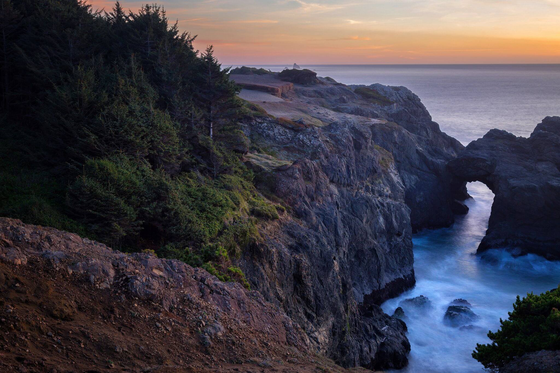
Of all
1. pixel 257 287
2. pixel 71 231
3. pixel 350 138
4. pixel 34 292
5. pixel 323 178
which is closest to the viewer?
pixel 34 292

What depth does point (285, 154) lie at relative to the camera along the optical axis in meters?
29.6

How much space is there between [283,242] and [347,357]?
7533 mm

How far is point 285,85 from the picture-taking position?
5078 centimetres

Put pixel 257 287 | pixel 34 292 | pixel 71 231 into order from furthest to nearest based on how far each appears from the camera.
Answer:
pixel 257 287, pixel 71 231, pixel 34 292

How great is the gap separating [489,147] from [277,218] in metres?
34.8

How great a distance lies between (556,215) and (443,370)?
2476cm

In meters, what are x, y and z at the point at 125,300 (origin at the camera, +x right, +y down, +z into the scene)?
(-4.25, 3.14, 10.40)

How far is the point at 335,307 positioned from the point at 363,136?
65.9 feet

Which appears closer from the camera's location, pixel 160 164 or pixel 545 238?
pixel 160 164

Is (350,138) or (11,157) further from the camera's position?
(350,138)

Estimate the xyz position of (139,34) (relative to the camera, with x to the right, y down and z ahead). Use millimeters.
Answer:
(-9805, -10606, 26281)

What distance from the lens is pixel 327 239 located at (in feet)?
83.4

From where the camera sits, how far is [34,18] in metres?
25.8

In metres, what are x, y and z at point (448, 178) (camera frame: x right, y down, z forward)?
(21.65, -1.00, 48.44)

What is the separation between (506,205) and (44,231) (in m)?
43.4

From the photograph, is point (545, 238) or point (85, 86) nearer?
point (85, 86)

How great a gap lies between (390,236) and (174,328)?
92.7ft

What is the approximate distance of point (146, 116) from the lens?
19.5 metres

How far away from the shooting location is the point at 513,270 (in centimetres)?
3825

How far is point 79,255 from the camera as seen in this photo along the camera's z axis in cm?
1073

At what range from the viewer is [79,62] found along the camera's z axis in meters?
22.5

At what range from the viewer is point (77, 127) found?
17094 mm
